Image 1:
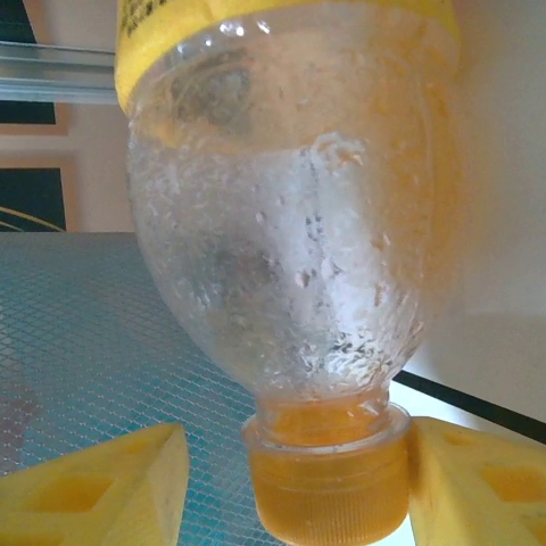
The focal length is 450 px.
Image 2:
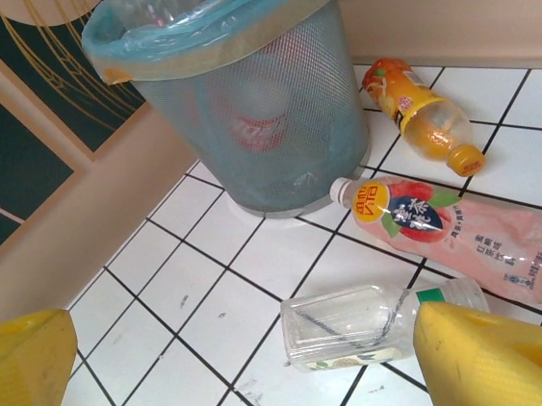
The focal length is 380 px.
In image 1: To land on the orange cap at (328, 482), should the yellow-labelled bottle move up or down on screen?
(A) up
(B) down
B
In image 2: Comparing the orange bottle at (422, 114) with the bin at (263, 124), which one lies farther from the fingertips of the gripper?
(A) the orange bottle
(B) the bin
A
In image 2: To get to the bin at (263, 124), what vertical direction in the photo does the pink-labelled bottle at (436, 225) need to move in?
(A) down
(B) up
B
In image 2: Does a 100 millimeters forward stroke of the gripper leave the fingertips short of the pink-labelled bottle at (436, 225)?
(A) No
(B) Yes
B
